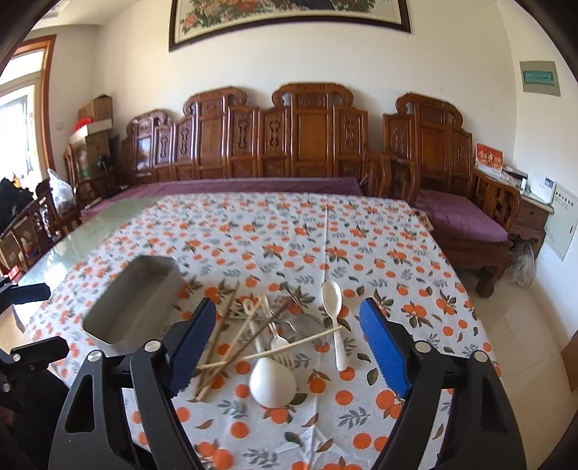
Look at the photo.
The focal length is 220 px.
viewer distance to the point at [474, 276]	91.4 centimetres.
the point at [259, 197]–the point at [449, 312] distance	67.5 centimetres.
closer one (the point at [422, 352], the point at [259, 197])	The point at [422, 352].
estimated 3D distance, the point at [249, 209] to the point at [357, 231]	33.8 centimetres.
nearer the camera, the point at [449, 312] or the point at [357, 231]	The point at [449, 312].
line length the point at [345, 427] to the point at [422, 352]	20.3 centimetres.
far object the point at [345, 427] vs the point at [249, 209]	The point at [249, 209].
